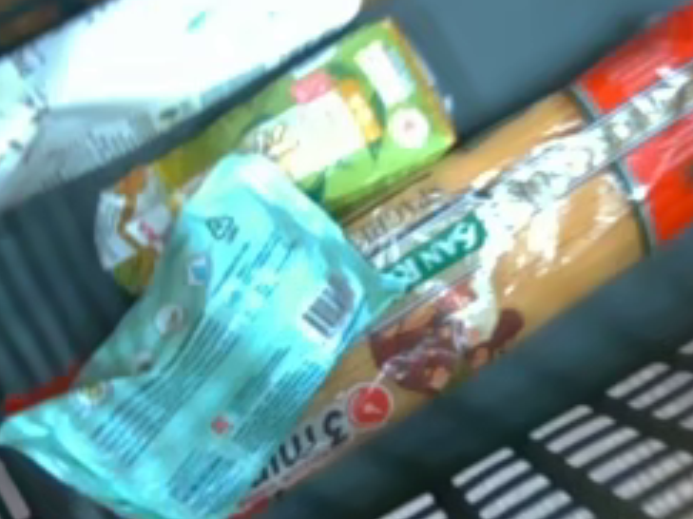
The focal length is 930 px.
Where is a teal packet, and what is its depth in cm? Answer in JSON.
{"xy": [163, 429], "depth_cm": 32.1}
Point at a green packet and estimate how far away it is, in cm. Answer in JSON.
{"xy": [349, 118], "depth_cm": 34.2}
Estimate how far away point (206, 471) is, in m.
0.327
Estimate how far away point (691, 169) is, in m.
0.370
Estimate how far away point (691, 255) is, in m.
0.408
